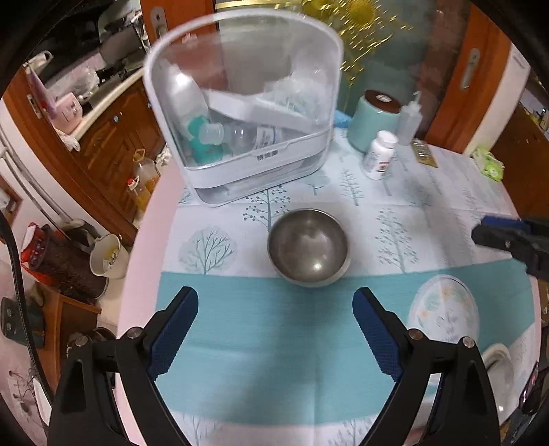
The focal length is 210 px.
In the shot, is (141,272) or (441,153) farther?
(441,153)

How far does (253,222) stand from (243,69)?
251 mm

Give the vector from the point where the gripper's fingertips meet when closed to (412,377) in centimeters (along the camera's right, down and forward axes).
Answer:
(4.6, 1.3, -8.5)

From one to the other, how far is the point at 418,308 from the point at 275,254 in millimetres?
257

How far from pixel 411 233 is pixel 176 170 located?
1.660ft

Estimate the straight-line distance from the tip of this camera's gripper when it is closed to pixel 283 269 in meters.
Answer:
0.140

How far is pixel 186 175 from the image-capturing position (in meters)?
0.274

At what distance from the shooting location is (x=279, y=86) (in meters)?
0.299

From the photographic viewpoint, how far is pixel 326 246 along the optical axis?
297 millimetres

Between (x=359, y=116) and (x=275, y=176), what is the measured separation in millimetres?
240

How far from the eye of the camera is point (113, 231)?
0.998 meters

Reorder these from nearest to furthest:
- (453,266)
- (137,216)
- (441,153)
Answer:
1. (453,266)
2. (441,153)
3. (137,216)

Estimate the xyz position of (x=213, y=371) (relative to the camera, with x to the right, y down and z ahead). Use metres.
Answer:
(-0.084, 0.195, 0.243)

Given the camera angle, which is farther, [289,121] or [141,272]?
[141,272]

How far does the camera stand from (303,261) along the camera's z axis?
296 mm

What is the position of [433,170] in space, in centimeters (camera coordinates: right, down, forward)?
(42.4, -16.5, 42.4)

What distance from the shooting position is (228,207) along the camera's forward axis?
370 mm

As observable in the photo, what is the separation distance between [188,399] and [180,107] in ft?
1.299

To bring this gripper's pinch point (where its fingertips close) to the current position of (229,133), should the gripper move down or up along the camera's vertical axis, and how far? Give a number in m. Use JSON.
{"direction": "up", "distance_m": 0.162}

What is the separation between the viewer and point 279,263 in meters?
0.273

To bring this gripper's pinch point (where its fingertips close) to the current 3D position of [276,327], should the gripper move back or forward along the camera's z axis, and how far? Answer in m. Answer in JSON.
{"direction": "forward", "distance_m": 0.144}

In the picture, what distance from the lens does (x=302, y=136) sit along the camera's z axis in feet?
0.943

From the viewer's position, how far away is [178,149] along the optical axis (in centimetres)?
23.8

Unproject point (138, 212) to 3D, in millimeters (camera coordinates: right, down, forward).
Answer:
(-944, -140, 1264)

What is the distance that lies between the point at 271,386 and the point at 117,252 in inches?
46.54

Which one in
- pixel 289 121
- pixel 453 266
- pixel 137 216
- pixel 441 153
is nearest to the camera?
pixel 289 121

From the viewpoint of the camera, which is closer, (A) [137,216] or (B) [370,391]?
(B) [370,391]
